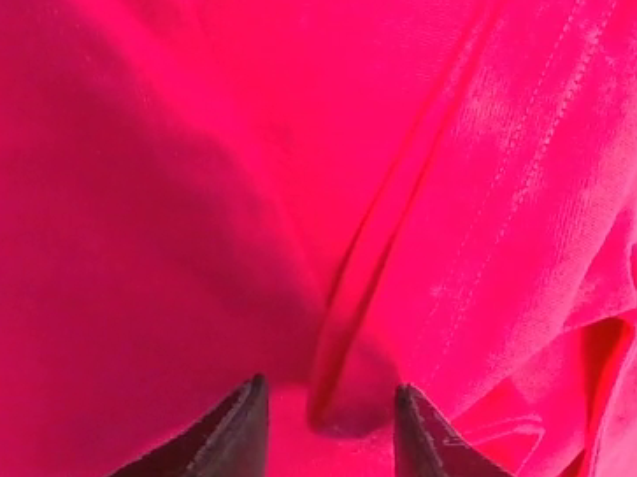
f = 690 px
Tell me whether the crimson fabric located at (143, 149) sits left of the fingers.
Yes.
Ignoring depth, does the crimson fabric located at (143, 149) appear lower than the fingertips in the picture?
No.
